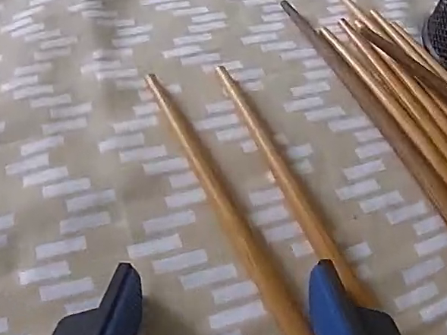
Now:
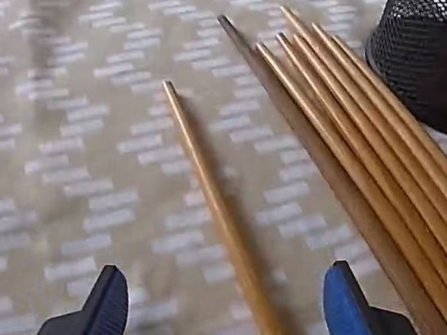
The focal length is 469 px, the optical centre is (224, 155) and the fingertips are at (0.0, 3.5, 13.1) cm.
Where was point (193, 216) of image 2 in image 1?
[276, 192]
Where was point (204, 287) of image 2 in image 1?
[293, 261]
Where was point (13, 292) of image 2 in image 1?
[94, 272]
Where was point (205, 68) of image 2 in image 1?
[273, 51]
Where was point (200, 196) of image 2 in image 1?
[272, 176]
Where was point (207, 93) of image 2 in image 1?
[278, 74]
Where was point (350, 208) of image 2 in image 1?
[425, 184]
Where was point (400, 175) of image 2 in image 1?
out of view
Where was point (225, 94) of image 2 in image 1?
[295, 75]
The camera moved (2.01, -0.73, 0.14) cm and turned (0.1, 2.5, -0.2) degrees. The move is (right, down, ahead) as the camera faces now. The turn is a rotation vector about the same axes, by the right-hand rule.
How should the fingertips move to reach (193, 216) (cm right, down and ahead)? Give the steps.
Match in image 1: (276, 192)
Lens distortion: small
Corrected for the turn = (276, 192) rotated by (-0.1, -2.5, 0.2) degrees = (255, 193)
Disparity in x = 255 - 193 = 62 px
Pixels from centre = 255 - 224 = 31 px
Depth = (focal length * move right - pixels from centre * move ahead) / disparity = (469 * 2.01 - 31 * 0.14) / 62 = (942.69 - 4.34) / 62 = 938.35 / 62 = 15.1 cm
Right of the camera = (x - centre x) * depth / focal length = (193 - 224) * 15.1 / 469 = -1.0 cm
Down from the camera = (y - centre y) * depth / focal length = (216 - 155) * 15.1 / 469 = 2.0 cm
From the fingertips = (right, down, depth) - fingertips = (-1.0, 2.0, 15.1) - (0.0, 3.5, 13.1) = (-1.0, -1.5, 2.0) cm
Between the fingers? no
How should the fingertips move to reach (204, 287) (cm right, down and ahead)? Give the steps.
Match in image 1: (293, 261)
Lens distortion: small
Corrected for the turn = (293, 261) rotated by (-0.1, -2.5, 0.2) degrees = (272, 261)
Disparity in x = 272 - 204 = 68 px
Pixels from centre = 272 - 224 = 48 px
Depth = (focal length * move right - pixels from centre * move ahead) / disparity = (469 * 2.01 - 48 * 0.14) / 68 = (942.69 - 6.72) / 68 = 935.97 / 68 = 13.8 cm
Right of the camera = (x - centre x) * depth / focal length = (204 - 224) * 13.8 / 469 = -0.6 cm
Down from the camera = (y - centre y) * depth / focal length = (287 - 155) * 13.8 / 469 = 3.9 cm
From the fingertips = (right, down, depth) - fingertips = (-0.6, 3.9, 13.8) - (0.0, 3.5, 13.1) = (-0.6, 0.4, 0.7) cm
Between the fingers? maybe
